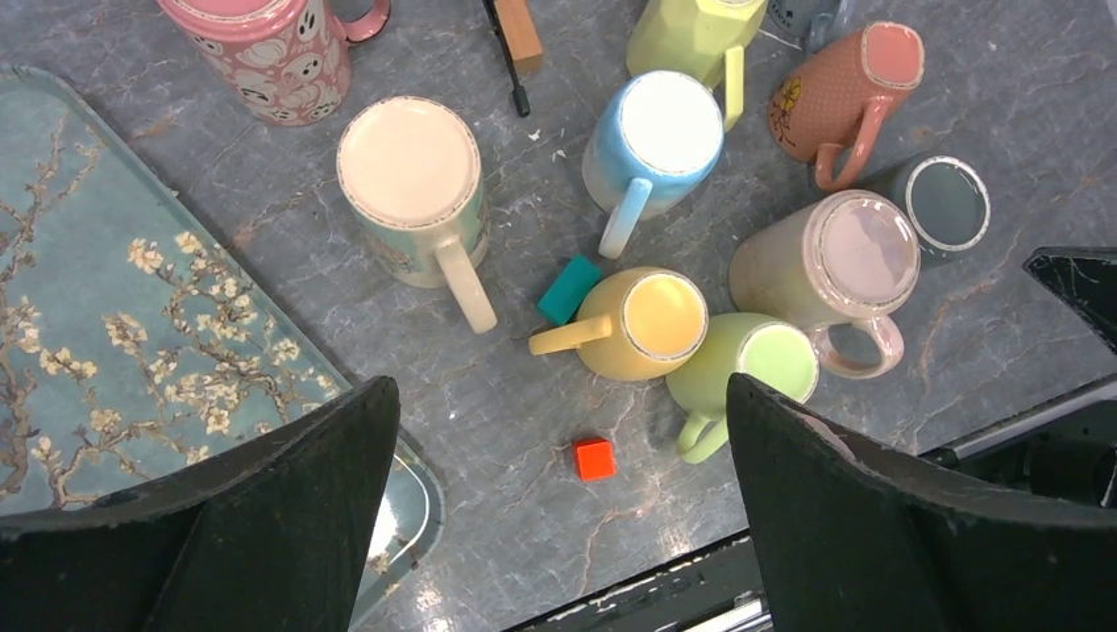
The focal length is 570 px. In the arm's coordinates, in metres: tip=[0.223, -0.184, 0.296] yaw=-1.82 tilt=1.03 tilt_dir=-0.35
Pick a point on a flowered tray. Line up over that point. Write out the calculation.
Flowered tray: pixel (161, 365)
Where the gripper would land: (502, 395)
Offset right in the image ≈ -0.234 m
Offset up in the image ≈ 0.021 m
Image right, in the arm's axes = (cos(yaw), sin(yaw)) = (cos(-1.82), sin(-1.82)) = (-0.247, -0.969)
Image up, in the arm's axes = (-sin(yaw), cos(yaw)) = (0.969, -0.247)
Move = offset right × image right + offset up × image up = -0.234 × (-0.247, -0.969) + 0.021 × (0.969, -0.247) = (0.078, 0.222) m
Goal = tip + move = (0.223, -0.184) + (0.078, 0.222) = (0.301, 0.038) m
Length of the move = √(0.078² + 0.222²) = 0.235 m
Already lined up (within 0.02 m)? 0.235 ≥ 0.02, so no
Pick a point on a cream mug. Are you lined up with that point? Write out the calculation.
Cream mug: pixel (408, 157)
Where the gripper would land: (502, 395)
Offset right in the image ≈ -0.057 m
Offset up in the image ≈ 0.123 m
Image right, in the arm's axes = (cos(yaw), sin(yaw)) = (cos(-1.82), sin(-1.82)) = (-0.247, -0.969)
Image up, in the arm's axes = (-sin(yaw), cos(yaw)) = (0.969, -0.247)
Move = offset right × image right + offset up × image up = -0.057 × (-0.247, -0.969) + 0.123 × (0.969, -0.247) = (0.133, 0.025) m
Goal = tip + move = (0.223, -0.184) + (0.133, 0.025) = (0.356, -0.159) m
Length of the move = √(0.133² + 0.025²) = 0.135 m
Lined up (within 0.02 m)? 0.135 ≥ 0.02, so no
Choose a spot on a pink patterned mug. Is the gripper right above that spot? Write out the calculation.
Pink patterned mug: pixel (273, 42)
Where the gripper would land: (502, 395)
Offset right in the image ≈ -0.140 m
Offset up in the image ≈ 0.202 m
Image right, in the arm's axes = (cos(yaw), sin(yaw)) = (cos(-1.82), sin(-1.82)) = (-0.247, -0.969)
Image up, in the arm's axes = (-sin(yaw), cos(yaw)) = (0.969, -0.247)
Move = offset right × image right + offset up × image up = -0.140 × (-0.247, -0.969) + 0.202 × (0.969, -0.247) = (0.230, 0.086) m
Goal = tip + move = (0.223, -0.184) + (0.230, 0.086) = (0.453, -0.098) m
Length of the move = √(0.230² + 0.086²) = 0.246 m
Lined up (within 0.02 m)? 0.246 ≥ 0.02, so no
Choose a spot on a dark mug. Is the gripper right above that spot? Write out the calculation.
Dark mug: pixel (933, 184)
Where the gripper would land: (502, 395)
Offset right in the image ≈ 0.303 m
Offset up in the image ≈ 0.147 m
Image right, in the arm's axes = (cos(yaw), sin(yaw)) = (cos(-1.82), sin(-1.82)) = (-0.247, -0.969)
Image up, in the arm's axes = (-sin(yaw), cos(yaw)) = (0.969, -0.247)
Move = offset right × image right + offset up × image up = 0.303 × (-0.247, -0.969) + 0.147 × (0.969, -0.247) = (0.068, -0.330) m
Goal = tip + move = (0.223, -0.184) + (0.068, -0.330) = (0.291, -0.514) m
Length of the move = √(0.068² + (-0.330)²) = 0.337 m
Lined up (within 0.02 m)? 0.337 ≥ 0.02, so no
